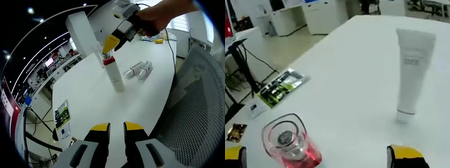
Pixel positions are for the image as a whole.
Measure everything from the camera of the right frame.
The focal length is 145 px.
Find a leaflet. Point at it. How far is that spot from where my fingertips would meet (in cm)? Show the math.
Where the fingertips would meet: pixel (328, 144), depth ≈ 12.8 cm
Leaflet: pixel (278, 88), depth ≈ 45.6 cm
Ahead = object depth − fingertip depth = 45.6 − 12.8 = 32.8 cm
Right of the fingertips ≈ -13.4 cm
Down from the fingertips ≈ -4.5 cm
Total distance = √(ahead² + right² + down²) = √(32.8² + (-13.4)² + (-4.5)²) = 35.7 cm
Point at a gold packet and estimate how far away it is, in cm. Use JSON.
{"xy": [236, 130], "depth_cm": 35.4}
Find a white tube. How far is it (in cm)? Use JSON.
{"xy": [412, 70], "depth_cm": 17.8}
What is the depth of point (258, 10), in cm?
371.5
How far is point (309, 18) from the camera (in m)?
2.706
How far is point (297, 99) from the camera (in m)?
0.393
